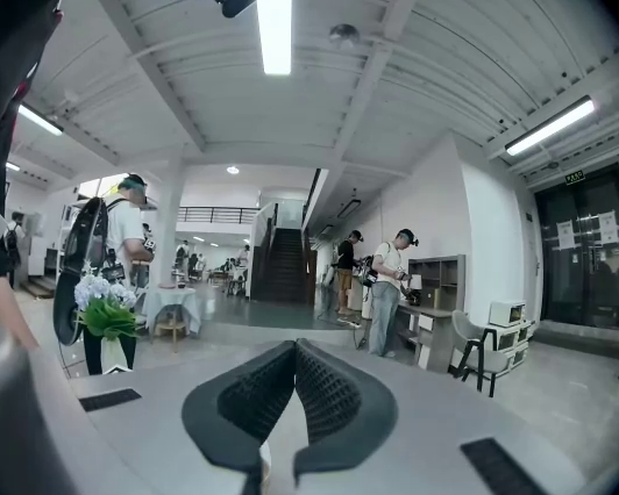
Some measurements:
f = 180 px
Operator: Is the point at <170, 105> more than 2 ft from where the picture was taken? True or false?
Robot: True
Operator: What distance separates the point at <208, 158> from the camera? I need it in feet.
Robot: 7.7 ft
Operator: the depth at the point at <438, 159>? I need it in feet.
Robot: 6.9 ft
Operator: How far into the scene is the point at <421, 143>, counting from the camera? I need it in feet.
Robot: 7.3 ft
